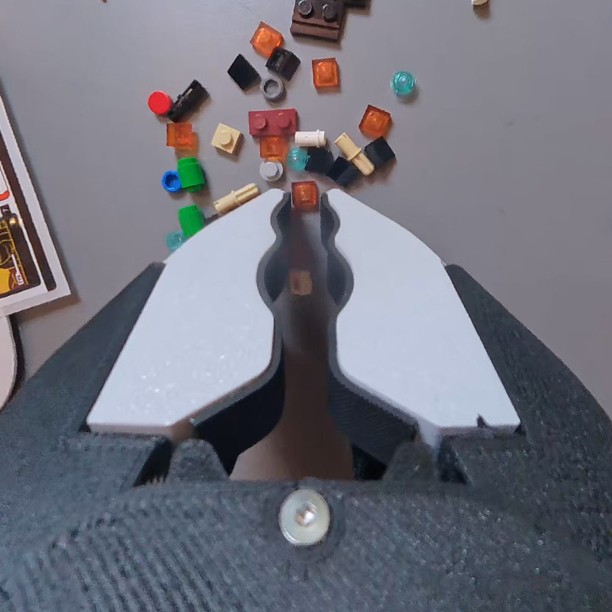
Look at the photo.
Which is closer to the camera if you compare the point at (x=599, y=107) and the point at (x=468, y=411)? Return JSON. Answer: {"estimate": "point at (x=468, y=411)"}
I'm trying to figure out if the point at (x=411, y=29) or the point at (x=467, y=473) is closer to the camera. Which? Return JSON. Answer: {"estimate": "point at (x=467, y=473)"}
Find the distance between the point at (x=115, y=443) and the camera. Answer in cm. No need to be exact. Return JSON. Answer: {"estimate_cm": 7}
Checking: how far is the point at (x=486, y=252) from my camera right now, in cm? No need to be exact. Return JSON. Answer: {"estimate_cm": 14}
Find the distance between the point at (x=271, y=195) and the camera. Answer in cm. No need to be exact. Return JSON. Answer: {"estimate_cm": 12}
